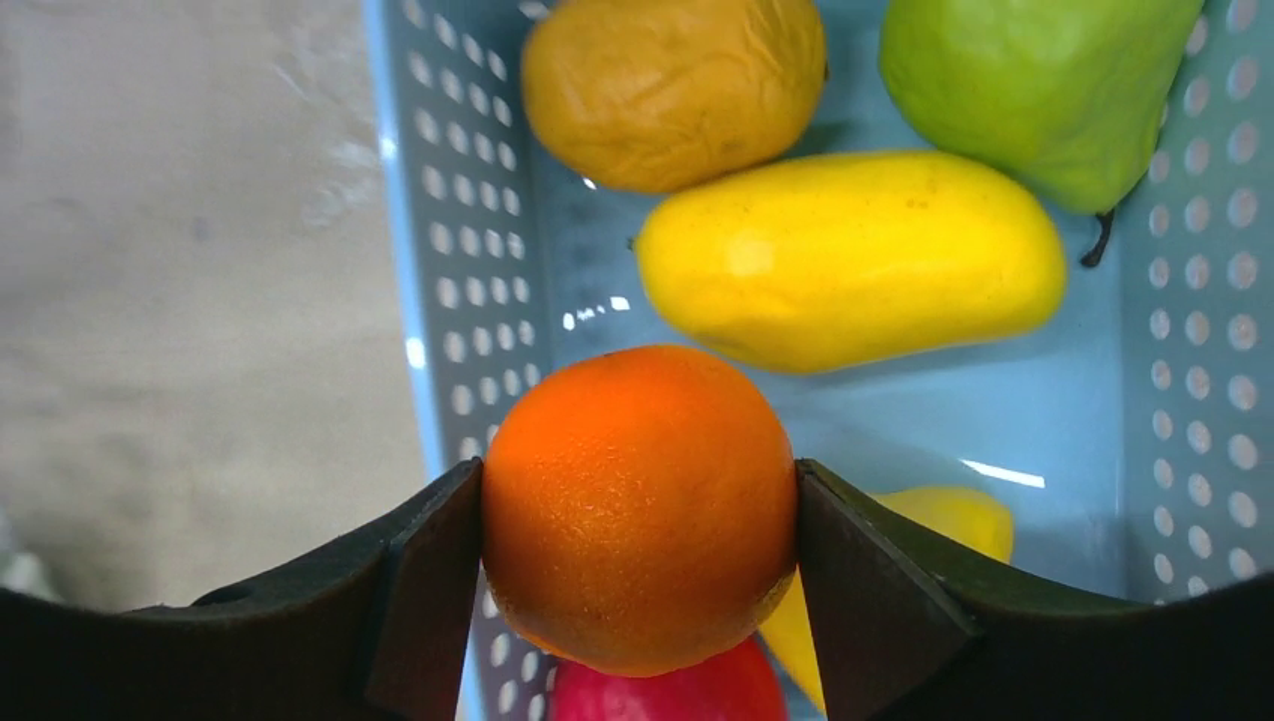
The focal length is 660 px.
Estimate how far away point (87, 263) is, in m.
0.283
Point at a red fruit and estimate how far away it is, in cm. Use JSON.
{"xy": [727, 690], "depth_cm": 18.8}
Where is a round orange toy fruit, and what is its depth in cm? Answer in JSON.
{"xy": [639, 476], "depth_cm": 12.0}
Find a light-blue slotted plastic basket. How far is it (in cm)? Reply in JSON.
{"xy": [1098, 419], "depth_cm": 21.0}
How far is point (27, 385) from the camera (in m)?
0.298
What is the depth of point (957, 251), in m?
0.164
